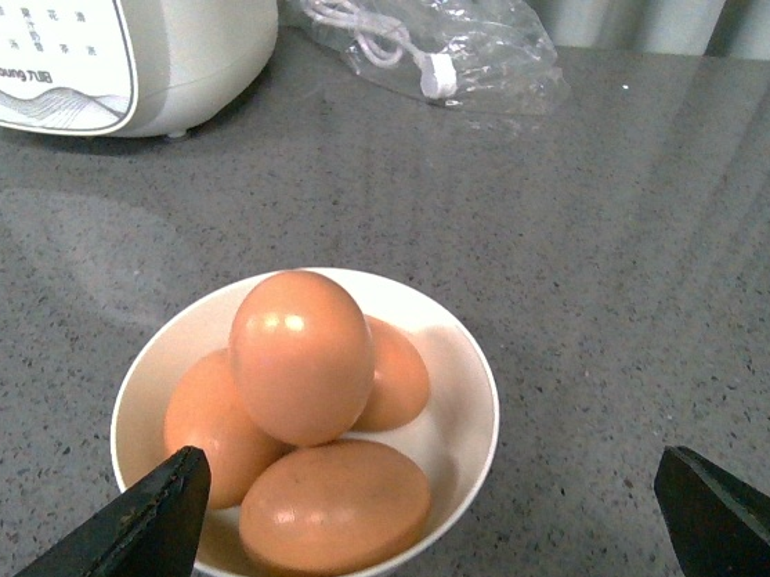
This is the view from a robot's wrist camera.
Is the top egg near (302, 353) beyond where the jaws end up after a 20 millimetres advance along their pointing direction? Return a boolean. True
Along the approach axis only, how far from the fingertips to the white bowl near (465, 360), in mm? 81
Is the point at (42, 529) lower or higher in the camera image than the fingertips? Lower
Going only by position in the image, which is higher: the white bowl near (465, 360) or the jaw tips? The white bowl near (465, 360)
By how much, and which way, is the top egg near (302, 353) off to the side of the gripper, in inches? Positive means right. -1.1
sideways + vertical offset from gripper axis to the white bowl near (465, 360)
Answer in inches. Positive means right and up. [0.8, -1.1]
